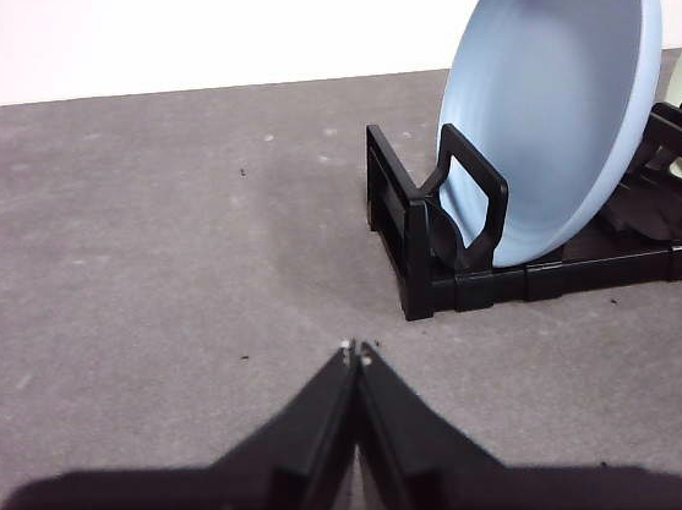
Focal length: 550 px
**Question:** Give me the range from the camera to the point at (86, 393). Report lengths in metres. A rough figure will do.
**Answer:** Looks like 0.29 metres.

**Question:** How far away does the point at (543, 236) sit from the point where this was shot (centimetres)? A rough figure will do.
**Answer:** Depth: 31 centimetres.

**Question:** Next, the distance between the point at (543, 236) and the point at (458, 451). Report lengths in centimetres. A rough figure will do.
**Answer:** My estimate is 25 centimetres.

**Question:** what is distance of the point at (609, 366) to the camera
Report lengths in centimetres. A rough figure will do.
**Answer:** About 29 centimetres from the camera.

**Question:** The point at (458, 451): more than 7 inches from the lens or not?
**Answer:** No.

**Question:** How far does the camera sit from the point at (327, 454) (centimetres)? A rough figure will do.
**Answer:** Roughly 9 centimetres from the viewpoint.

